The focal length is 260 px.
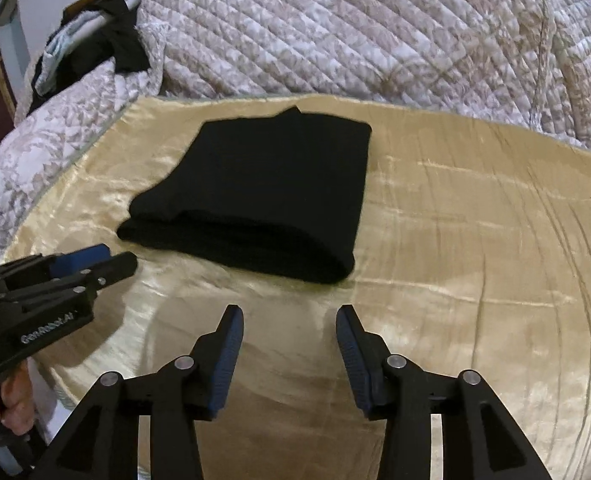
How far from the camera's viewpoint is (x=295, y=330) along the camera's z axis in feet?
0.435

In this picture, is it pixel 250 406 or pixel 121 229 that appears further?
pixel 121 229

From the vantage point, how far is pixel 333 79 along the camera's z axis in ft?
1.251

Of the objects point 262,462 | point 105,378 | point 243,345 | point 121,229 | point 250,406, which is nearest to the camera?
point 105,378

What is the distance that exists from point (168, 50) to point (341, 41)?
1.171ft

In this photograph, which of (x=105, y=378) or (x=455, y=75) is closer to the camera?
(x=105, y=378)

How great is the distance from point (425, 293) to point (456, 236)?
58mm

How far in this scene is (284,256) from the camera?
15.1cm

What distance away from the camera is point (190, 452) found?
4.0 centimetres

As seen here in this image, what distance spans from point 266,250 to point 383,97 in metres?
0.373

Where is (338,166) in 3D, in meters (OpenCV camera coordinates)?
(0.032, -0.055, 0.187)

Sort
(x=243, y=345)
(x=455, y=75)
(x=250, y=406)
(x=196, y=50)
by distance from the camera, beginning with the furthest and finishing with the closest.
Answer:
(x=196, y=50), (x=455, y=75), (x=243, y=345), (x=250, y=406)

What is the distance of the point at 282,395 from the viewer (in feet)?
0.357

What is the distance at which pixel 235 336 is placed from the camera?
3.98 inches

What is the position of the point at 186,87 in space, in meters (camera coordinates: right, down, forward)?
(-0.230, -0.327, 0.453)

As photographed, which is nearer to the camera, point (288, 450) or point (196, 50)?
point (288, 450)

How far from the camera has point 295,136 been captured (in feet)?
0.761

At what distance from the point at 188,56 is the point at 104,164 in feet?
0.925

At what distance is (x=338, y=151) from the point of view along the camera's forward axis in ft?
0.663

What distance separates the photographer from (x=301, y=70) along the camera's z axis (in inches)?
15.17

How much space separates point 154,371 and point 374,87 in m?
0.466

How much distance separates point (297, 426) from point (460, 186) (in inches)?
8.79

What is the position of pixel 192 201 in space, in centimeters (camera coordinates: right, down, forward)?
(-7.4, -2.8, 17.6)
